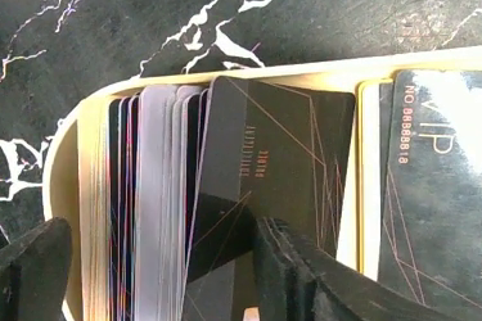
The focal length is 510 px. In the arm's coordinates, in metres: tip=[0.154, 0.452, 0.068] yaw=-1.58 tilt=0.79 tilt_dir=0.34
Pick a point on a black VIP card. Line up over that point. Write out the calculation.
Black VIP card: pixel (477, 253)
Spot straight below the gripper: (161, 225)
Offset right in the image ≈ 0.092 m
Offset up in the image ≈ -0.010 m
Image right, in the arm's axes = (cos(yaw), sin(yaw)) = (cos(-1.58), sin(-1.58)) = (-0.009, -1.000)
Image up, in the arm's axes = (-sin(yaw), cos(yaw)) = (1.000, -0.009)
Move = offset right × image right + offset up × image up = 0.092 × (-0.009, -1.000) + (-0.010) × (1.000, -0.009) = (-0.011, -0.092) m
Target = tip + move = (0.154, 0.452) + (-0.011, -0.092) = (0.143, 0.360) m
Length of the move = √((-0.011)² + (-0.092)²) = 0.093 m
Lined up already (within 0.02 m)? 0.093 ≥ 0.02, so no
